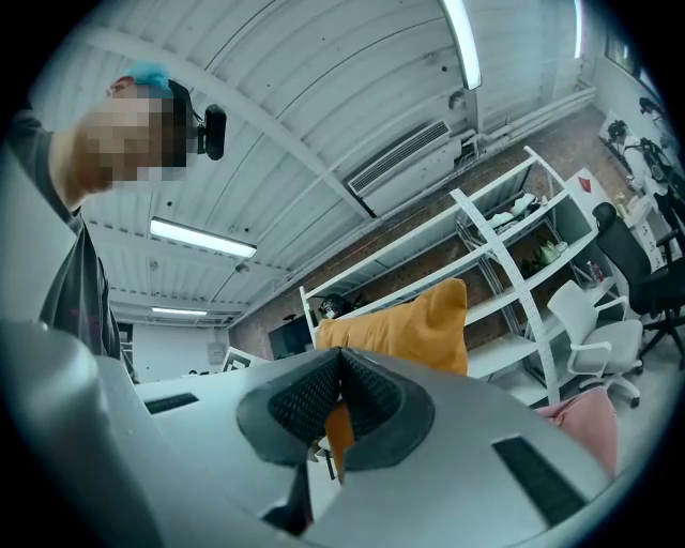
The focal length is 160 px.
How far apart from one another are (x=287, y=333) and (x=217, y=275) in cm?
173.8

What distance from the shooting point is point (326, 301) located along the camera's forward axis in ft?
5.659

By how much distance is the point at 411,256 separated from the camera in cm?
185.8

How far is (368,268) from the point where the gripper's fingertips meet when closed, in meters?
1.631

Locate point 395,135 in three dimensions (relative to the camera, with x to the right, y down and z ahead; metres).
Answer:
(0.561, -1.486, 1.399)

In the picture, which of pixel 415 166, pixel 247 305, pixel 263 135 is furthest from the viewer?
pixel 247 305

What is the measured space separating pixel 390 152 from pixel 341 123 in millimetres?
548

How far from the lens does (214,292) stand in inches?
118.52

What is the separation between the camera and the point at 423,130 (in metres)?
1.203

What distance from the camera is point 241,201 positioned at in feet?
5.096

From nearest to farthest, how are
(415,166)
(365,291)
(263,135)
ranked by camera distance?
1. (263,135)
2. (415,166)
3. (365,291)

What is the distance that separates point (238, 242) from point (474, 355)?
105.56 inches

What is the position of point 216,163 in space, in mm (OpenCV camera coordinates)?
(-1165, -1005, 1089)

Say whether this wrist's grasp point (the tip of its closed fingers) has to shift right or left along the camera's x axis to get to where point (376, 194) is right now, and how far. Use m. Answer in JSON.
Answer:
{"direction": "right", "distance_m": 0.381}

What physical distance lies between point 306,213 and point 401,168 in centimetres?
131.0

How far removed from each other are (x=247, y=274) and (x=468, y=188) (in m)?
3.841

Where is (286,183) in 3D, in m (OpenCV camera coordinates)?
(-0.620, -0.963, 1.570)

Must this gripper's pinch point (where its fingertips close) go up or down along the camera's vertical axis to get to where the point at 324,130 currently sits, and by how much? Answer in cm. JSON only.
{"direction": "up", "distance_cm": 135.9}

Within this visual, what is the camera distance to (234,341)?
165.96 inches

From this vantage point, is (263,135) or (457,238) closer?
(263,135)

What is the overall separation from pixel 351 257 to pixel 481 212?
1774 millimetres

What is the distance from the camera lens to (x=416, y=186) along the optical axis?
1.769m

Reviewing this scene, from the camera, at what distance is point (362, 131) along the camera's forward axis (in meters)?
1.286

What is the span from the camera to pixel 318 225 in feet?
7.761

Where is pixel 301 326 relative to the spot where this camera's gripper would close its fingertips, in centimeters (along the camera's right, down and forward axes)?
(-58.7, 71.3, 206.3)

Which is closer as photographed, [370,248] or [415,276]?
[415,276]

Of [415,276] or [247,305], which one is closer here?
[415,276]
